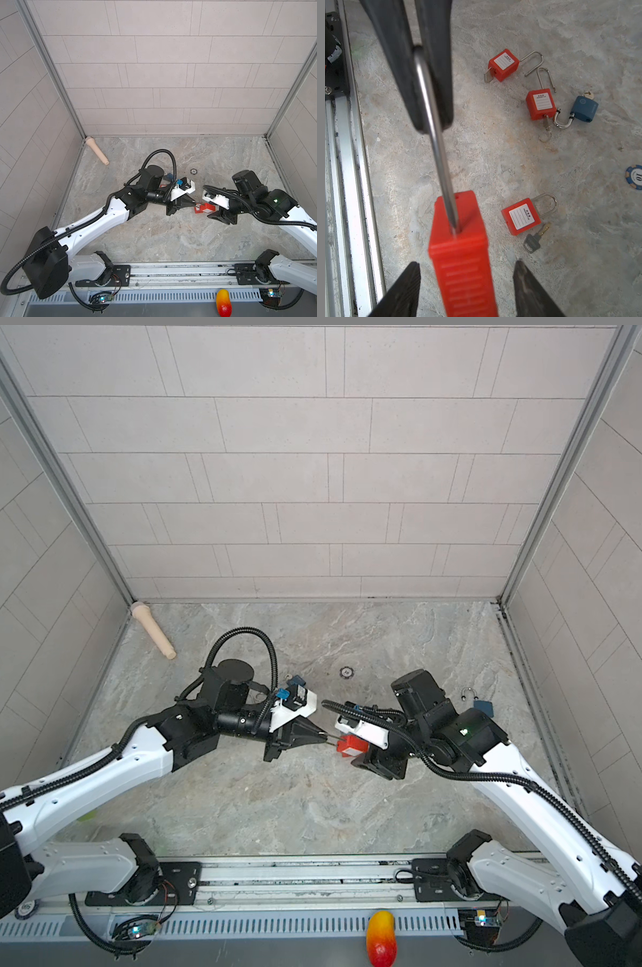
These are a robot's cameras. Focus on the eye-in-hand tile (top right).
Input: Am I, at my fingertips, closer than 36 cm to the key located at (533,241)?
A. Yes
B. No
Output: A
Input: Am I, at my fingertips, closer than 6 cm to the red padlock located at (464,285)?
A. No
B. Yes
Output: B
